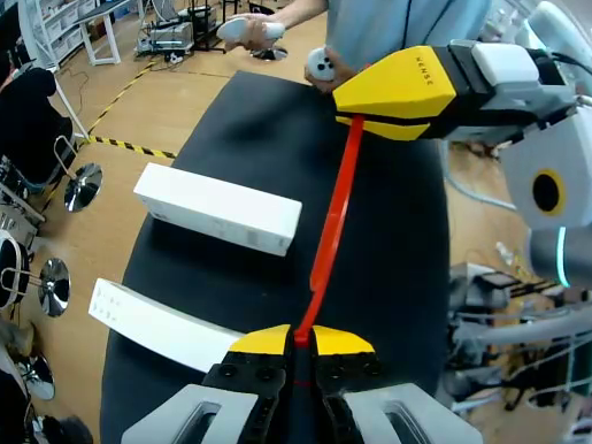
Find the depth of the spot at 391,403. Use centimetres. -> 4.7 cm.
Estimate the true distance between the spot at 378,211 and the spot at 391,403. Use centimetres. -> 51.2 cm.
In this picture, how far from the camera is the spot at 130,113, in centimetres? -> 148.4 cm.
